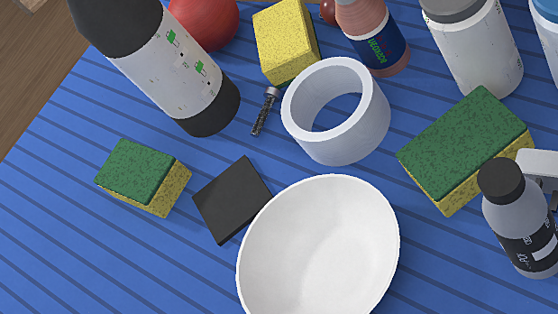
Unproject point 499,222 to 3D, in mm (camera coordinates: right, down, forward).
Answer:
(154, 46, 532)

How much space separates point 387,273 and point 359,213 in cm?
7.1

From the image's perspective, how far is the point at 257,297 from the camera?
2.252 ft

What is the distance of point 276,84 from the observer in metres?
0.826

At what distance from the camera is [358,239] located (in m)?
0.691

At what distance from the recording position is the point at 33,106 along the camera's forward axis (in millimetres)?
2298

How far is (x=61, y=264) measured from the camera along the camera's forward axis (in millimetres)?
856

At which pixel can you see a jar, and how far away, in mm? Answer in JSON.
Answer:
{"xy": [471, 28], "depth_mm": 612}

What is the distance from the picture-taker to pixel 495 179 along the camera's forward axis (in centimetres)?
51.3

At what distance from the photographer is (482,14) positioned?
1.997 ft

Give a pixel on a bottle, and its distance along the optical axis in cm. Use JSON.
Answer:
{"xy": [133, 30], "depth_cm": 71.7}

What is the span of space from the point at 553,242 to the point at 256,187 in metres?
0.309

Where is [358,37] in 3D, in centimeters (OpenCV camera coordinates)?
(7.5, -11.3, 72.4)

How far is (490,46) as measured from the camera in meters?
0.635
